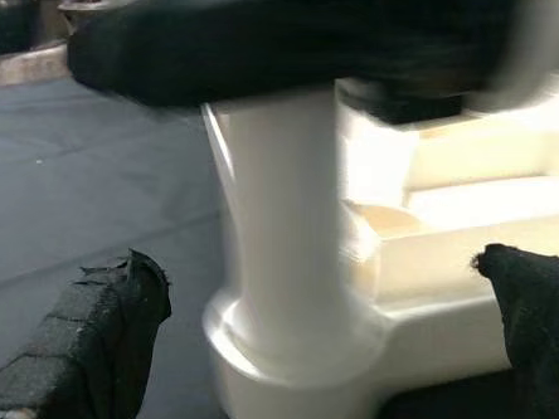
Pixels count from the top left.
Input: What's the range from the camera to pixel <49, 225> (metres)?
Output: Its depth is about 0.351 m.
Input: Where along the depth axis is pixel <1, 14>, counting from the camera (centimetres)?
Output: About 105.6 cm from the camera.
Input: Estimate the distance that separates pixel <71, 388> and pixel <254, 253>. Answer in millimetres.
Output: Around 96 mm.
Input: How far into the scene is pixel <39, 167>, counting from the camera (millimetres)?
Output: About 449 mm from the camera.
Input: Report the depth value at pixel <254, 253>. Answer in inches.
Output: Depth: 6.3 in.
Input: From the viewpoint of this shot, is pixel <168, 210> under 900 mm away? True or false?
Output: True
